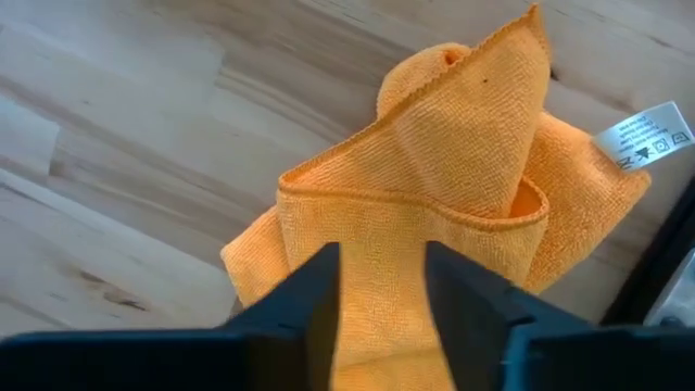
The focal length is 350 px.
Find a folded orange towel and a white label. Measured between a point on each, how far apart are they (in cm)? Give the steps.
Folded orange towel: at (456, 186), depth ≈ 16.3 cm
White label: at (643, 135), depth ≈ 15.0 cm
Difference across the image ≈ 8.0 cm
Depth difference = 16.3 − 15.0 = 1.3 cm
Distance = √(difference across the image² + depth difference²) = √(8.0² + 1.3²) = 8.1 cm
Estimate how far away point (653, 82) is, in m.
0.18
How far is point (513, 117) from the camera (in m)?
0.15
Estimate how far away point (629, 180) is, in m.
0.16
